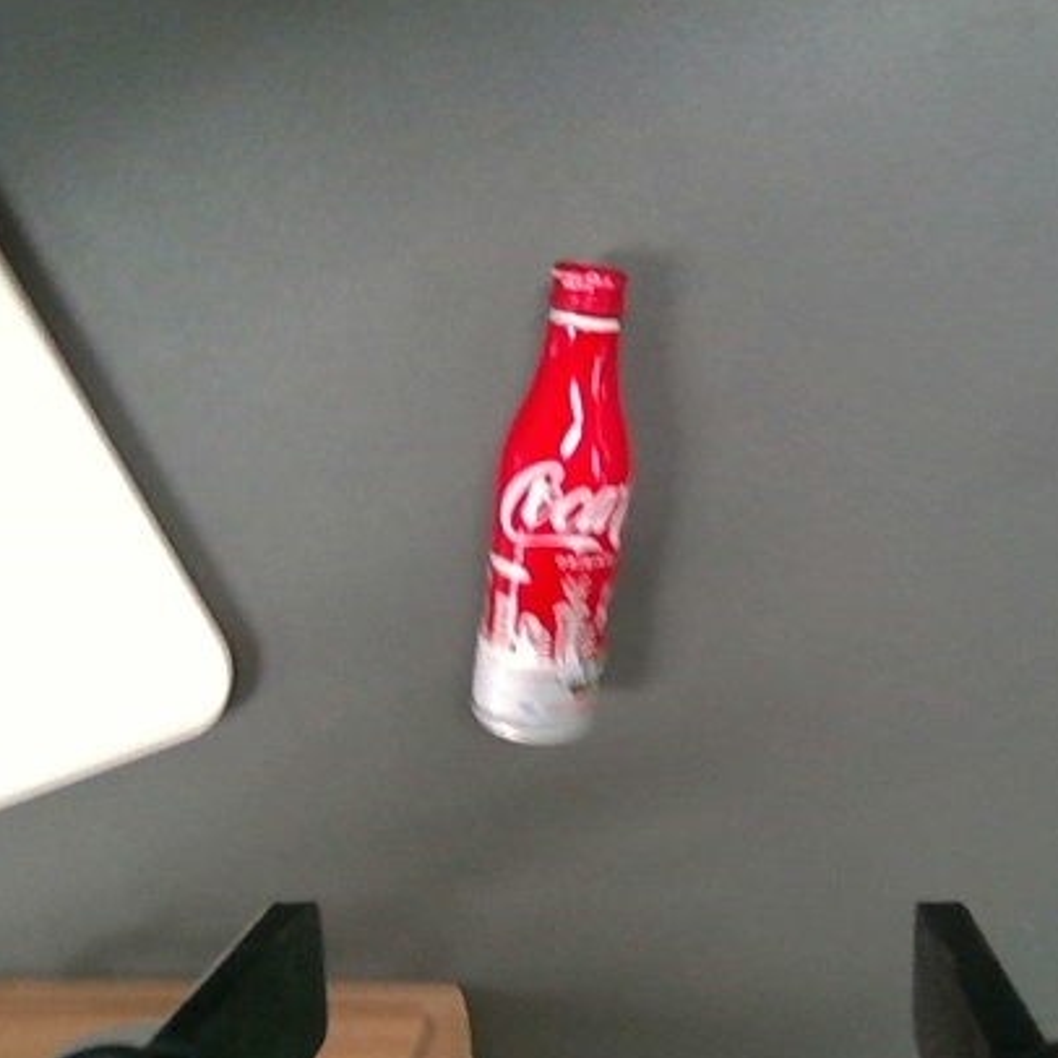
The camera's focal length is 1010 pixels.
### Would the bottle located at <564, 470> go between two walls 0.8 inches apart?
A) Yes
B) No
B

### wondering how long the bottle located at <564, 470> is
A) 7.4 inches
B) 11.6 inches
A

